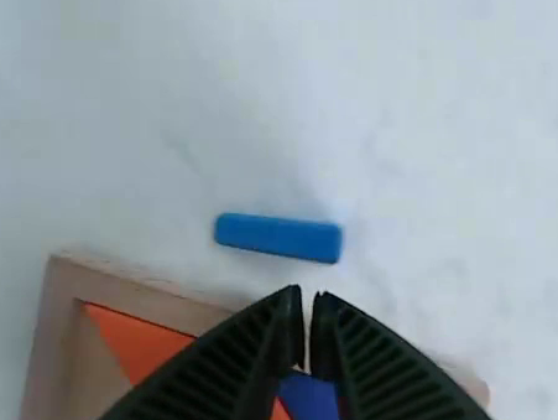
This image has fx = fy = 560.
The real-world distance between the spot at (78, 157) and the spot at (85, 50) is approximately 0.028 meters.
The z-distance from the camera to the spot at (314, 206) is 0.146 meters.
The direct distance between the spot at (437, 63) and the spot at (181, 105) works out to 0.065 meters.
The camera's distance to the spot at (156, 73) comes out to 0.147 meters.
The image puts the spot at (546, 322) at a depth of 0.140 meters.
Of the two, the spot at (78, 157) and the spot at (437, 63), the farther is the spot at (78, 157).
The vector from the spot at (156, 73) to the spot at (314, 206) has a length of 0.053 meters.
The image puts the spot at (181, 105) at a depth of 0.147 meters.
